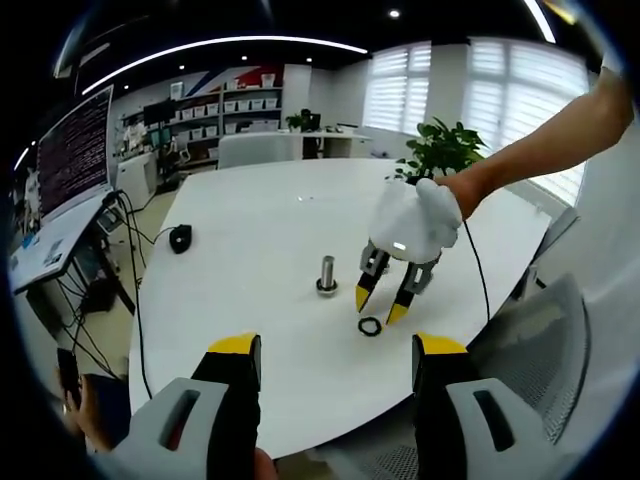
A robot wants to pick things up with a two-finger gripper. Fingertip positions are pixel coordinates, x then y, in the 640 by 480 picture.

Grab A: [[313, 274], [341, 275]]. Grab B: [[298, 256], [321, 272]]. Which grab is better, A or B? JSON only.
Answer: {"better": "A", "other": "finger_hits_object"}

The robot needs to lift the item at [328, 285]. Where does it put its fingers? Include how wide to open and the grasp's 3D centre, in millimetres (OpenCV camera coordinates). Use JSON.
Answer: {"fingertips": [[315, 274], [338, 275]], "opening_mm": 36, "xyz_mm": [-7, 48, 331]}

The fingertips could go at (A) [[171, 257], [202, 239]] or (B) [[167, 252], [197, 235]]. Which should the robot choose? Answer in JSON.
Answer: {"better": "B", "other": "slips"}

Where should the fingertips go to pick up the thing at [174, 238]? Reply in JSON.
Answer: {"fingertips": [[168, 242], [195, 236]]}

